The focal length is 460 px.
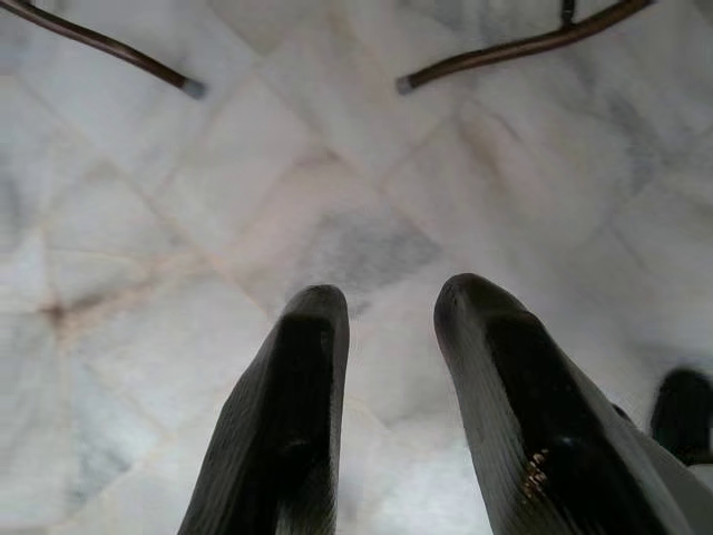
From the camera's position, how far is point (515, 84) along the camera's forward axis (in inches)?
28.28

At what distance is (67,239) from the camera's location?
2.464 feet

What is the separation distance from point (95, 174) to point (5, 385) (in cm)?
36.5

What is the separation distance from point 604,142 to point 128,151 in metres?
0.791

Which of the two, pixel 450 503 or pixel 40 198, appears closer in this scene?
pixel 450 503

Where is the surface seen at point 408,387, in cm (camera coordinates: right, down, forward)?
(6.8, 17.2, 64.8)

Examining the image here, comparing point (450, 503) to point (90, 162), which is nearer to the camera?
point (450, 503)

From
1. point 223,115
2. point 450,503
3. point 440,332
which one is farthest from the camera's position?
point 223,115

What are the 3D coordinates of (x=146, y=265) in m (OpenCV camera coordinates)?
(-0.338, -0.003, 0.708)

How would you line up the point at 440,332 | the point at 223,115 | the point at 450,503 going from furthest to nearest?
the point at 223,115
the point at 450,503
the point at 440,332

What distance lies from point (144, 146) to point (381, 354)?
537 mm

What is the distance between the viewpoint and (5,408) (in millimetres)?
688

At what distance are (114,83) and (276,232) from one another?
43.4 centimetres

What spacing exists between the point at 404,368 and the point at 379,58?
50.7 cm

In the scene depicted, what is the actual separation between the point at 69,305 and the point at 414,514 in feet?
2.022

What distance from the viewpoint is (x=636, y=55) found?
766 millimetres

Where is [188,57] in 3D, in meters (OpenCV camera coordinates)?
(-0.306, -0.374, 0.795)

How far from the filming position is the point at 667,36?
78.1 centimetres

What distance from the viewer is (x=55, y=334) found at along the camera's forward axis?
0.703 m

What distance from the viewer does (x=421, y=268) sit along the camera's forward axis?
66.6 centimetres

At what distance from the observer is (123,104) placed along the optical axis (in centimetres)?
79.3

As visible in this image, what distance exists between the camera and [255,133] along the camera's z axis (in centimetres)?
73.2
